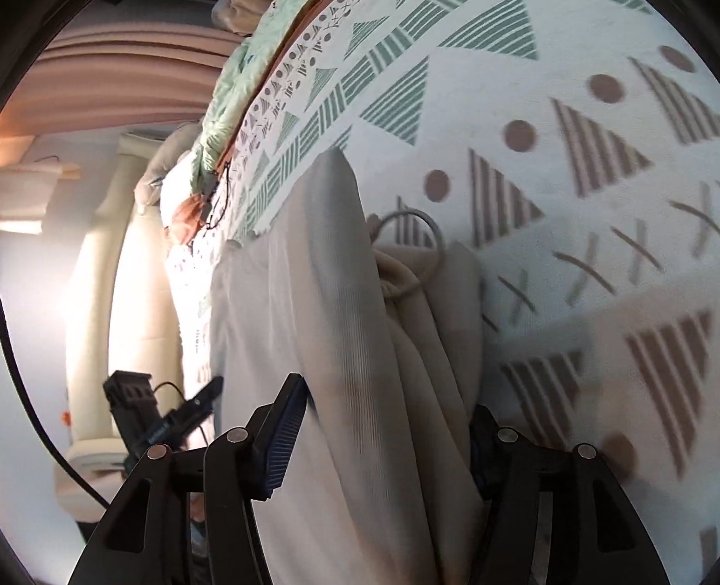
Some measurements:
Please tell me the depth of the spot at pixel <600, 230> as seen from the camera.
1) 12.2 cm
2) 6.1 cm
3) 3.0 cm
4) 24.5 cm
2) 6.1 cm
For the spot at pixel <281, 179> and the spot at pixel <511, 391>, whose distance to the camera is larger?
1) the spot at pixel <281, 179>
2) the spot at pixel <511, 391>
1) the spot at pixel <281, 179>
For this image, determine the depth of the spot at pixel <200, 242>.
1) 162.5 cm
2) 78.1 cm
2) 78.1 cm
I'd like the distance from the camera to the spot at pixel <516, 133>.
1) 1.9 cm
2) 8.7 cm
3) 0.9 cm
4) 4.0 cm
2) 8.7 cm
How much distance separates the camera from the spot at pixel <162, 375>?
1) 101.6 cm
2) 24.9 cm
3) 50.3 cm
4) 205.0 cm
1) 101.6 cm
